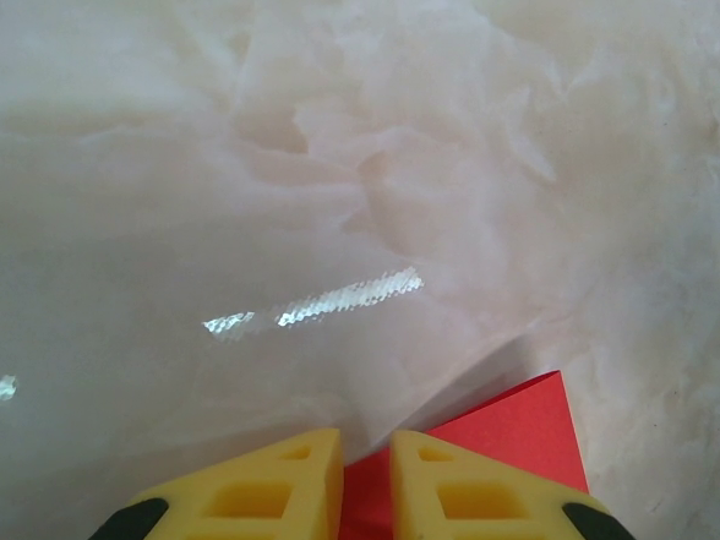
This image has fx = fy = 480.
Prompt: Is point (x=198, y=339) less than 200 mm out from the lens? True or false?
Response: true

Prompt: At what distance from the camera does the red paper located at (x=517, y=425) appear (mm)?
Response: That's 113 mm.

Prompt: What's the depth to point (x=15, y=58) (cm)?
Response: I'd estimate 7.5 cm.

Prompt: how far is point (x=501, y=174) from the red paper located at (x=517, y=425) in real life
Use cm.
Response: Roughly 6.1 cm.

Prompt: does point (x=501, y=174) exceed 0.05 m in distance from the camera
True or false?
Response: true

